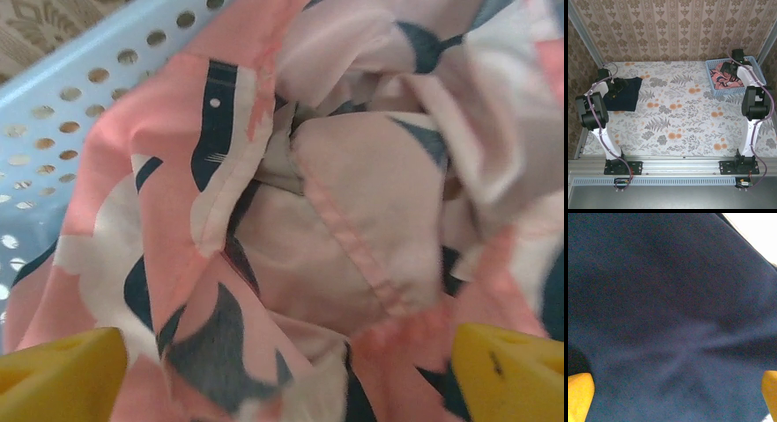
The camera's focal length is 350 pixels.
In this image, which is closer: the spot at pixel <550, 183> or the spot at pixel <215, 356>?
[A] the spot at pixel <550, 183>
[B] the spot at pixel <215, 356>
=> [B]
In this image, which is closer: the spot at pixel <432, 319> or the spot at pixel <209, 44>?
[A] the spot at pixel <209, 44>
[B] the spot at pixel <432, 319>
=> [B]
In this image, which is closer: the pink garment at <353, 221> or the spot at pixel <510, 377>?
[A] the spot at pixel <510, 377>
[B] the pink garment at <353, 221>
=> [A]
